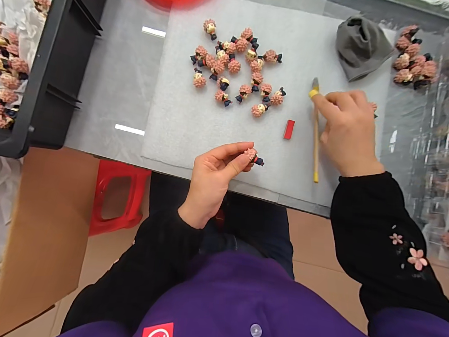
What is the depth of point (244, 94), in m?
0.330
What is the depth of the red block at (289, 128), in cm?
34.5
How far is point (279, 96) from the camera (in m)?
0.332
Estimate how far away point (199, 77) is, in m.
0.328
